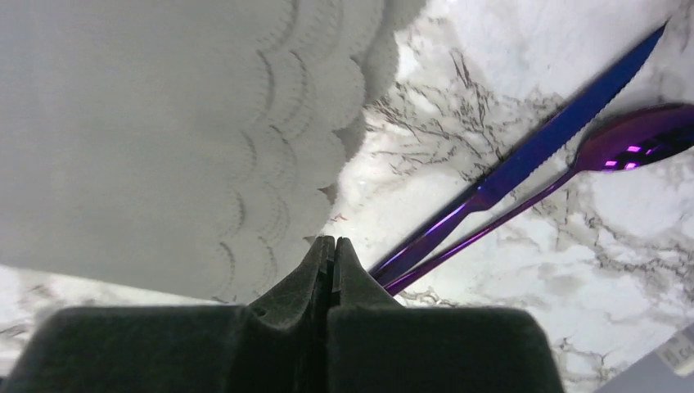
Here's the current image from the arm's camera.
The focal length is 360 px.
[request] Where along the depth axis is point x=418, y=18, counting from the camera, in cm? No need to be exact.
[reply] 16 cm, roughly.
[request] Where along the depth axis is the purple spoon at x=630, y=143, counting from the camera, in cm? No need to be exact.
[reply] 18 cm, roughly.
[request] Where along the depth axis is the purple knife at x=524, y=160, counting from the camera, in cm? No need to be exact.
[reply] 19 cm, roughly.
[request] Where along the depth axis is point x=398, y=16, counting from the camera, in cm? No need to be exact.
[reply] 16 cm, roughly.
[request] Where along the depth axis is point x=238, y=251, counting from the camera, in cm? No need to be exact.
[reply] 23 cm, roughly.
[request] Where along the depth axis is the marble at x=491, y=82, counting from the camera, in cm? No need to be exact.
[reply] 17 cm, roughly.
